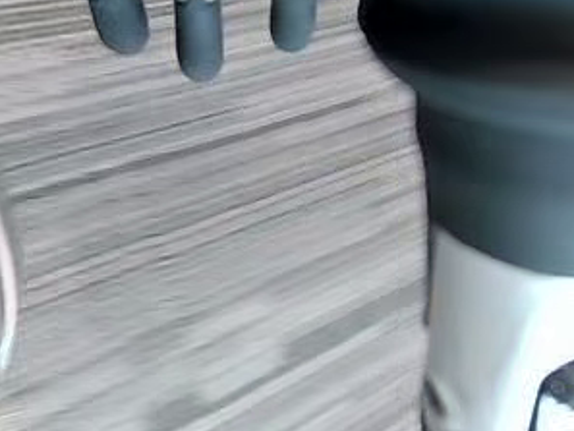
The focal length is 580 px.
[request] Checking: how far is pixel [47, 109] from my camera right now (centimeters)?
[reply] Roughly 54.8 centimeters from the viewpoint.
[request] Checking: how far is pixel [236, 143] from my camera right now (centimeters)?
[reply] Roughly 65.7 centimeters from the viewpoint.
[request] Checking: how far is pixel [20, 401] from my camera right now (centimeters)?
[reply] Roughly 53.9 centimeters from the viewpoint.
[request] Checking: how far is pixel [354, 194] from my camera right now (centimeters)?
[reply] Roughly 74.7 centimeters from the viewpoint.
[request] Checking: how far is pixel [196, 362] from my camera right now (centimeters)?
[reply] Roughly 63.0 centimeters from the viewpoint.
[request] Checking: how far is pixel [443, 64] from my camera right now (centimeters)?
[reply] Roughly 5.5 centimeters from the viewpoint.
